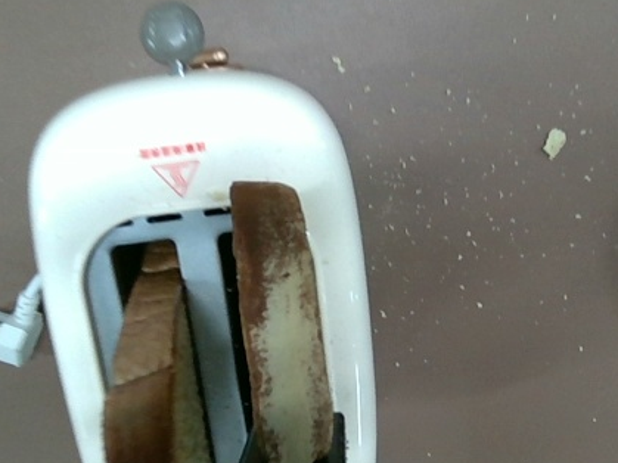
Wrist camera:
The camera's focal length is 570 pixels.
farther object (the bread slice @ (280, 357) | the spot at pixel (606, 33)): The spot at pixel (606, 33).
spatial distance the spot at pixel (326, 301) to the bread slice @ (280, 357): 0.099 m.
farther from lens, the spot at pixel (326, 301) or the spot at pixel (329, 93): The spot at pixel (329, 93).
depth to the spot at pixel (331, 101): 0.371 m.
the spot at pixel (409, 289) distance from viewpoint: 0.403 m.
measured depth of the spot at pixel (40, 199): 0.218 m.
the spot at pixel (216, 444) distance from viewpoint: 0.246 m.
